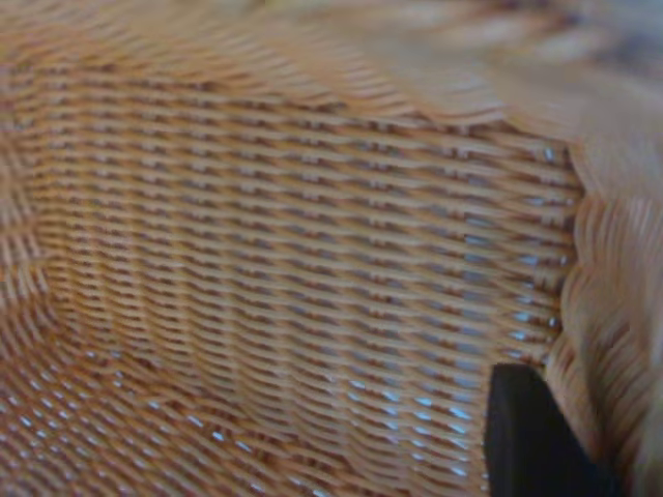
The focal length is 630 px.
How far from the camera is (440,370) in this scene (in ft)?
0.592

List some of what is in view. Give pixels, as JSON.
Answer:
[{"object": "basket wall", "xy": [290, 238]}]
